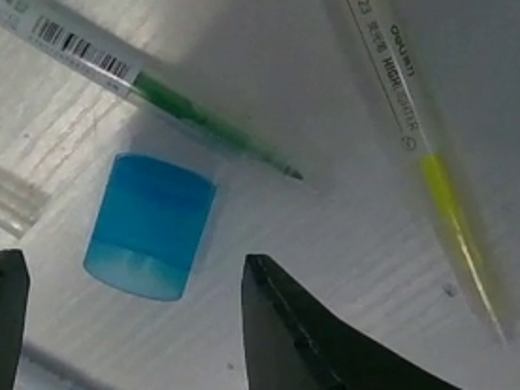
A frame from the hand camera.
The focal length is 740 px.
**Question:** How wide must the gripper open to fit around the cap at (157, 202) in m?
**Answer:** approx. 0.025 m

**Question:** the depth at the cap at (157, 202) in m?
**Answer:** approx. 0.178 m

